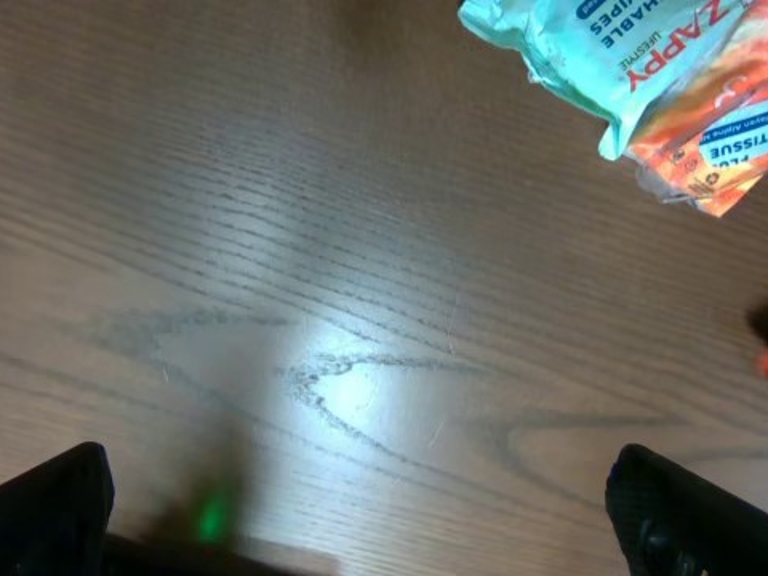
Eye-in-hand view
Prompt: If a flashlight at the teal packet located at (x=612, y=50) were aimed straight at the orange packet located at (x=749, y=109), which way across the photo would its beam point, right or left?
Response: Right.

Prompt: Which direction should the teal packet located at (x=612, y=50) be nudged, right or left, to bring it sideways toward the orange packet located at (x=749, y=109) in the picture?
Response: Right.

